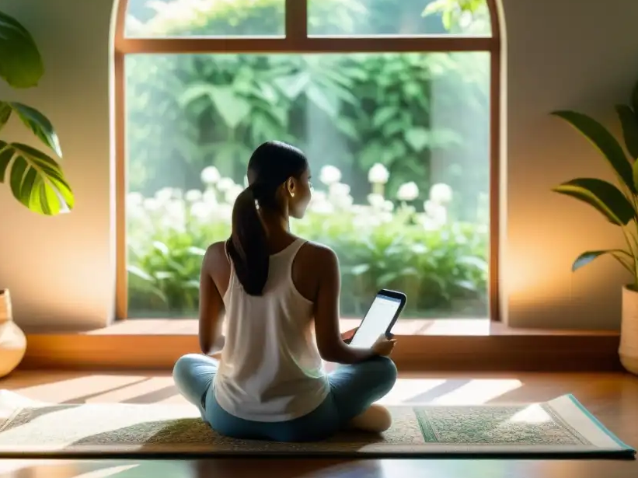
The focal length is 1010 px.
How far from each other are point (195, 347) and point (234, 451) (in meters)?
1.47

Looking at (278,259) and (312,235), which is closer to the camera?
(278,259)

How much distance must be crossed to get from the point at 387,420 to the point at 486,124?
6.56ft

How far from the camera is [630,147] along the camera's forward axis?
14.7ft

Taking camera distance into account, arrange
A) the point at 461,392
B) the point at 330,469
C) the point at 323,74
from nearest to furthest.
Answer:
the point at 330,469, the point at 461,392, the point at 323,74

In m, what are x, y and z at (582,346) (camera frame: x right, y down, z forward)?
(1.21, 0.49, 4.65)

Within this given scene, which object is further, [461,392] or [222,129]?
[222,129]

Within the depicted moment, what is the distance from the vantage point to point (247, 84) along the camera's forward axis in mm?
4966

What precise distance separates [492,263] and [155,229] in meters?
1.67

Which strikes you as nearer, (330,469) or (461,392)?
(330,469)

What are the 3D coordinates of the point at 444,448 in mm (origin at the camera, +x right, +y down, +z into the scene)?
(408, 685, 3293)

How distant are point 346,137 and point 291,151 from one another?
1885 millimetres

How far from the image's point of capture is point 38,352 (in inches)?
182

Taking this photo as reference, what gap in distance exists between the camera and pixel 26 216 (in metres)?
4.77

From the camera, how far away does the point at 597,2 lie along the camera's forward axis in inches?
186

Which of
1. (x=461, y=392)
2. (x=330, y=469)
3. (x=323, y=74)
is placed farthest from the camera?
(x=323, y=74)

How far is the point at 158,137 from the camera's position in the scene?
16.4 feet

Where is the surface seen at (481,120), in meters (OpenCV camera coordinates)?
(0.80, -0.59, 4.97)

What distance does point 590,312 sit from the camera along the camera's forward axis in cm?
481

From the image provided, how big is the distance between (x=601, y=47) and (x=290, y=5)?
58.2 inches

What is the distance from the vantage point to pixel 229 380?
327cm

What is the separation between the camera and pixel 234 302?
3203 mm

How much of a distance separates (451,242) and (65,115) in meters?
1.97
